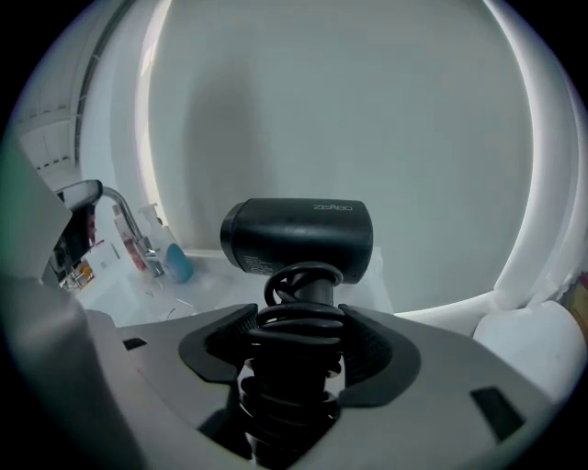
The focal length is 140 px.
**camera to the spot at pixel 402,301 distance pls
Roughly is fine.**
Approx. 41 centimetres

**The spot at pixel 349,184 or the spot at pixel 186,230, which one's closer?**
The spot at pixel 349,184

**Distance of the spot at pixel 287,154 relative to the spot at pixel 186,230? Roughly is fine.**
Approx. 51 centimetres

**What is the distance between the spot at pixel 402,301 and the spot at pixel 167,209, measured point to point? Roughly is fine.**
Approx. 102 centimetres

